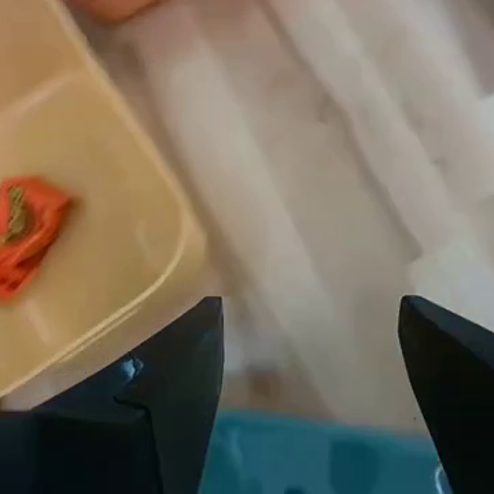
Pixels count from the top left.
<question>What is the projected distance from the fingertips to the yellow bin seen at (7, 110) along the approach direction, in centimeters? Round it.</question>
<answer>The yellow bin seen at (7, 110) lies ahead of the gripper tips, along the gripper axis, by 22 cm.</answer>
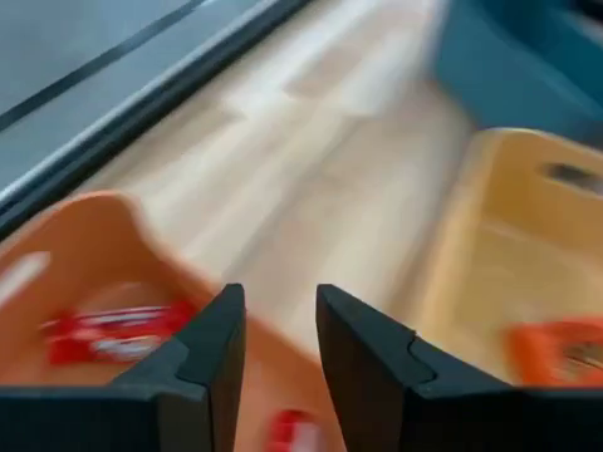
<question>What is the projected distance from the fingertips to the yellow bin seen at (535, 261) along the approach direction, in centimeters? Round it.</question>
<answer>The yellow bin seen at (535, 261) lies ahead of the gripper tips, along the gripper axis, by 17 cm.</answer>
